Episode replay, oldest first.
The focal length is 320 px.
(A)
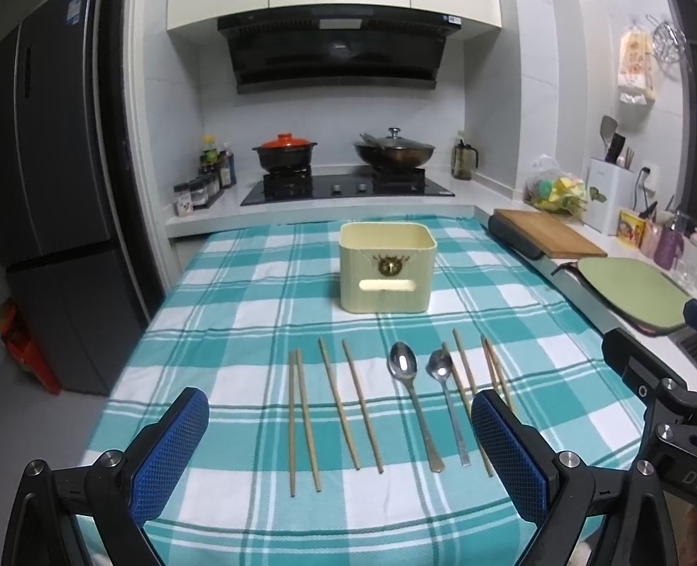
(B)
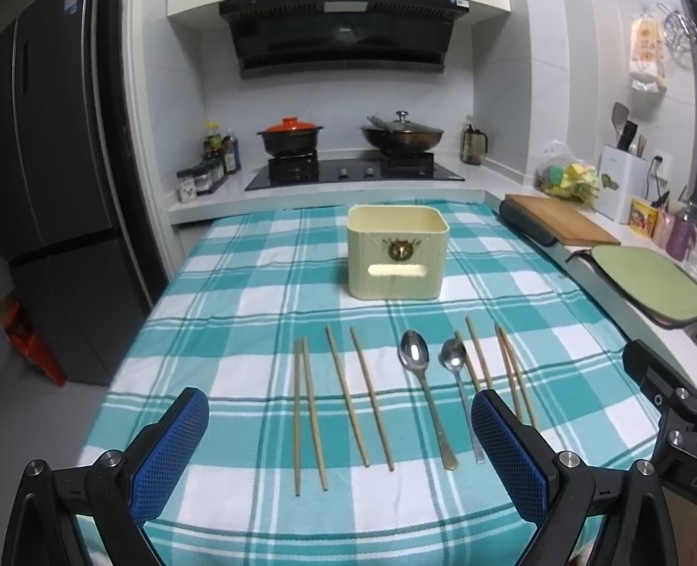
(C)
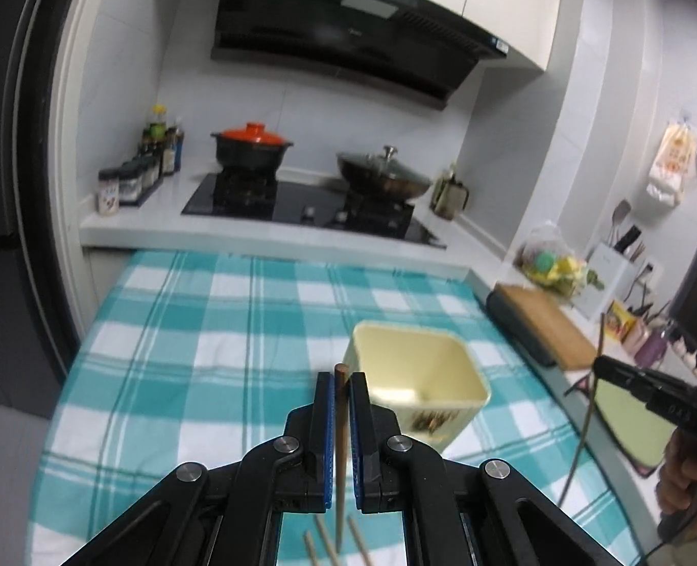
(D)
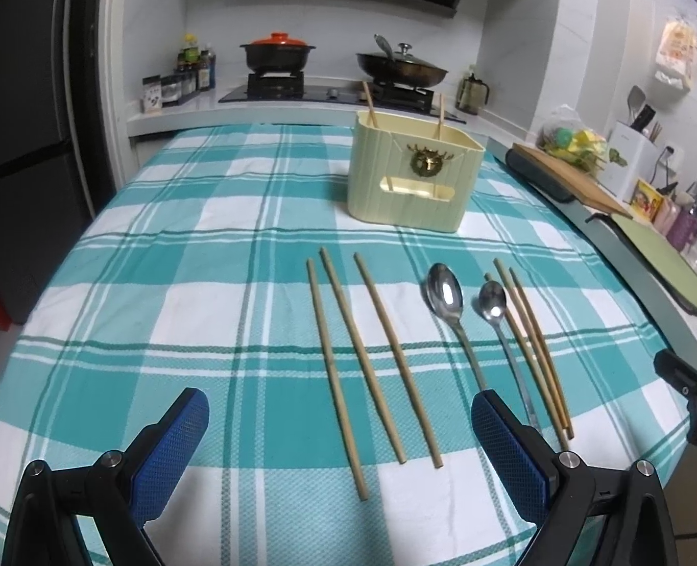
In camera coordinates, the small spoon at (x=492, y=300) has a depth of 29.4 cm.
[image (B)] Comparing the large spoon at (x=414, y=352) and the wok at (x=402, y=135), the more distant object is the wok.
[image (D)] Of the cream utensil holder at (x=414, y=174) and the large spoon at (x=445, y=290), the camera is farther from the cream utensil holder.
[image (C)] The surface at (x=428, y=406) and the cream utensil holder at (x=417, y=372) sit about 15.4 cm from each other.
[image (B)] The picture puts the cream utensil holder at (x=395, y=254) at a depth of 48.1 cm.
